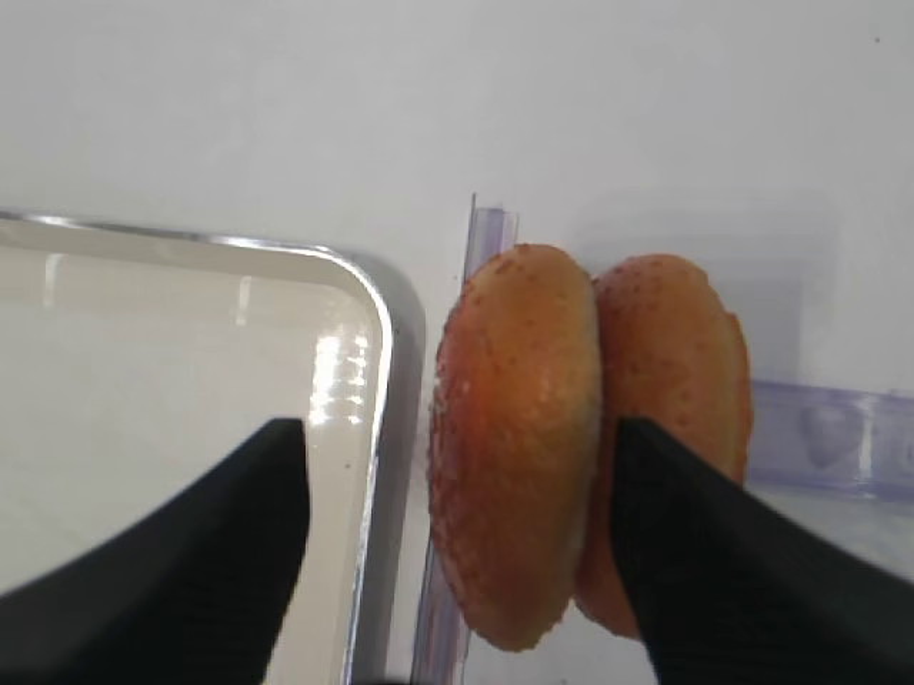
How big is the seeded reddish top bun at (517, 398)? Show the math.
Physical span: about 8.7 cm
Edges: (498, 646), (530, 246)
Apparent span = sqrt((530 - 498)^2 + (646 - 246)^2) = 401 px
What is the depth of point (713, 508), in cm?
8.7
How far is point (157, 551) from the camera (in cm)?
7.7
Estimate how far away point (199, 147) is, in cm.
24.9
